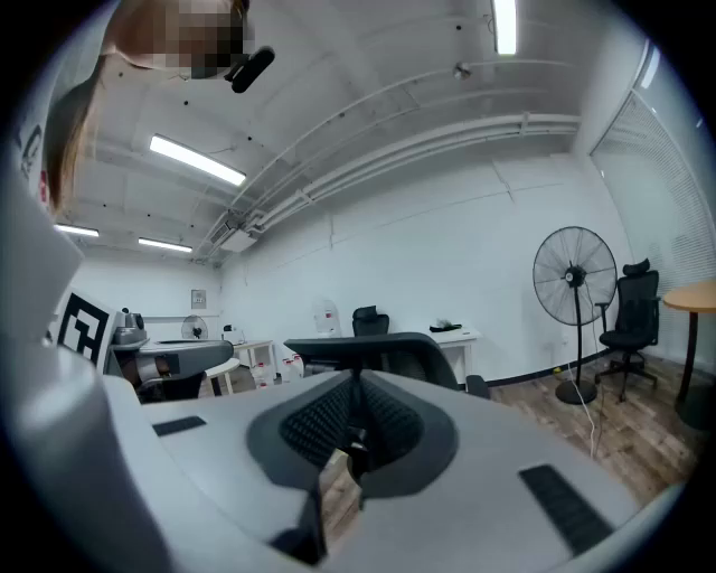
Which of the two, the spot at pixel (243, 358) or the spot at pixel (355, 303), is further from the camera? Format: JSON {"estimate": "spot at pixel (243, 358)"}
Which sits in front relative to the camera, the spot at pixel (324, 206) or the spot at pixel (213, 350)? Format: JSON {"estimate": "spot at pixel (213, 350)"}
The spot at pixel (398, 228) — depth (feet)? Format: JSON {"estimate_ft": 6.7}
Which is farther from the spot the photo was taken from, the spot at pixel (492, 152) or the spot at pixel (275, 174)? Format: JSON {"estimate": "spot at pixel (275, 174)"}
